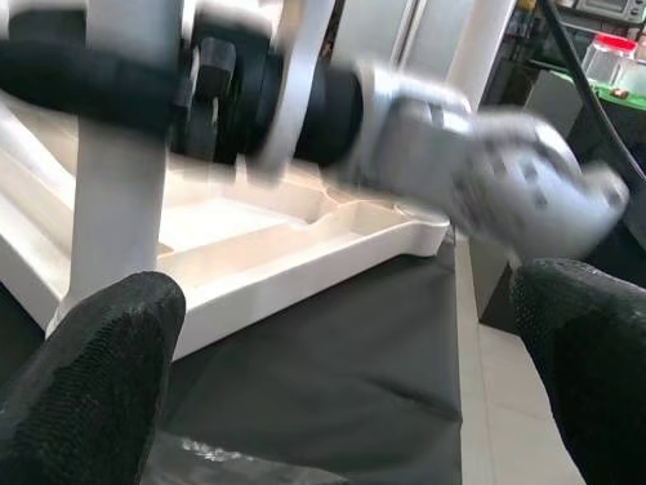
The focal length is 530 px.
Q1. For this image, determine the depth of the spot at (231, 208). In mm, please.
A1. 508

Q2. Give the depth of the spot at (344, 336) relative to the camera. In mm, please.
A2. 373

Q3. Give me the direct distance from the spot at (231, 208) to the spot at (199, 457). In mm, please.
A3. 292

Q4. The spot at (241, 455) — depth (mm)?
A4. 257

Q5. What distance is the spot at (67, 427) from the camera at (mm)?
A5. 61

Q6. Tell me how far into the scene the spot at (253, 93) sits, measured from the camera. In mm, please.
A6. 190

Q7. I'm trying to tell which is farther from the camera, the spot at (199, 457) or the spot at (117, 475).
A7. spot at (199, 457)

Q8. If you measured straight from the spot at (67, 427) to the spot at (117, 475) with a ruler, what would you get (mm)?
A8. 14

